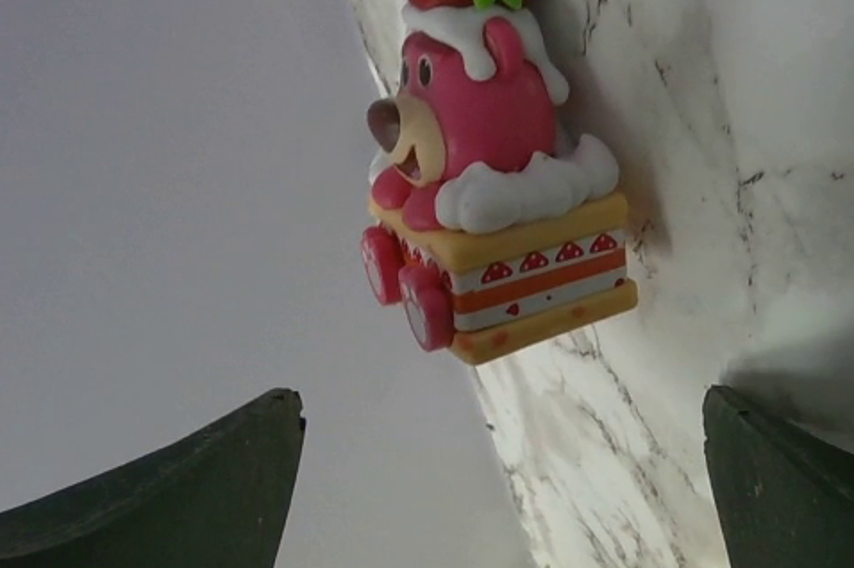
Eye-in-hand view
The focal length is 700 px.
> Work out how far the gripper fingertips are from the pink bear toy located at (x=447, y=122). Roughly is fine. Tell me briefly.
0.06 metres from the fingertips.
